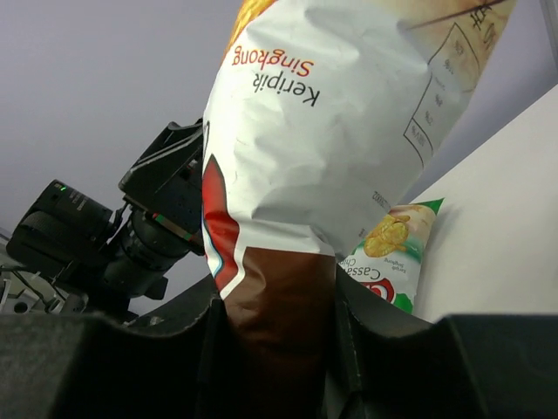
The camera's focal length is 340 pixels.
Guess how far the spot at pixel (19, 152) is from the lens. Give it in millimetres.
Roughly 534mm.
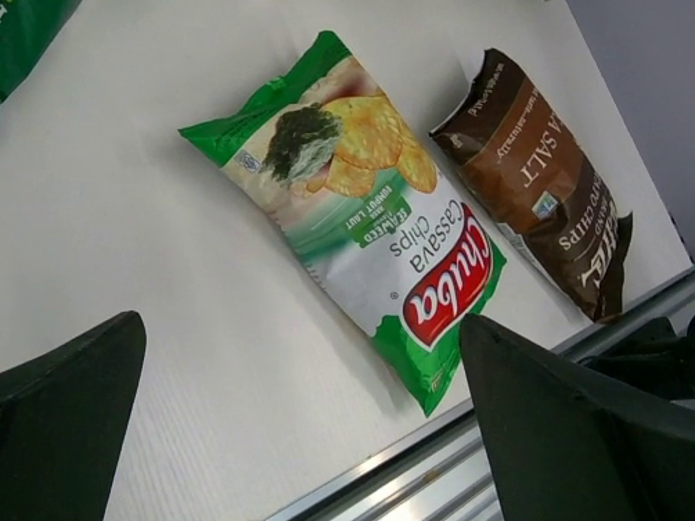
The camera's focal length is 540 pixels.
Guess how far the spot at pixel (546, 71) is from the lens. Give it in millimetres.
Roughly 694mm.
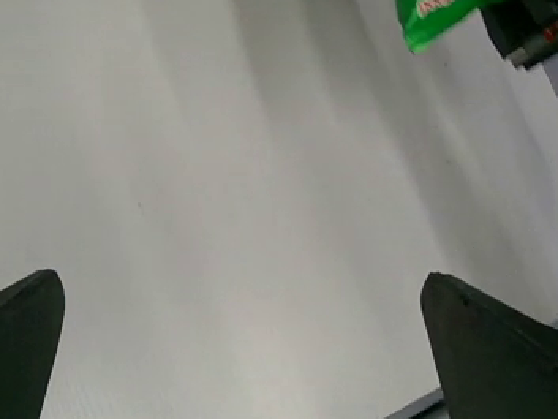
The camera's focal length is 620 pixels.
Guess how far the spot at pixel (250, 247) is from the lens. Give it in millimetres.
Roughly 480mm.
